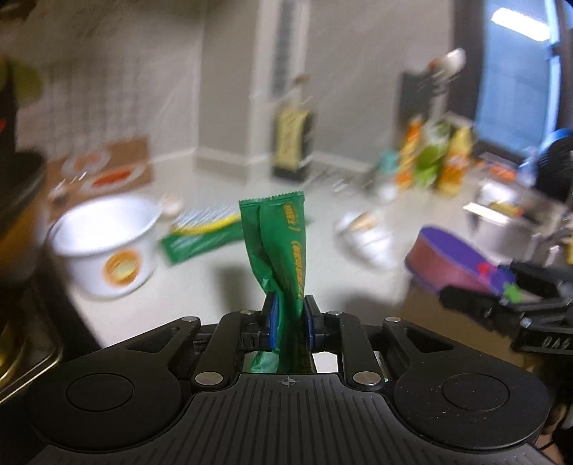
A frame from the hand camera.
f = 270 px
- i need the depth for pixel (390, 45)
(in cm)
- About 49.7 cm from the camera.
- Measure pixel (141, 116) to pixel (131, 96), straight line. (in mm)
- Around 59 mm, point to point.
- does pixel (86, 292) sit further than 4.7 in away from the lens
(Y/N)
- Y.
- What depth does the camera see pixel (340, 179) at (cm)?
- 66.4 cm from the camera.
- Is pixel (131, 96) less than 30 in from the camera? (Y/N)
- Y.
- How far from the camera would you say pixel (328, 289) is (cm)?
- 31.5 cm.
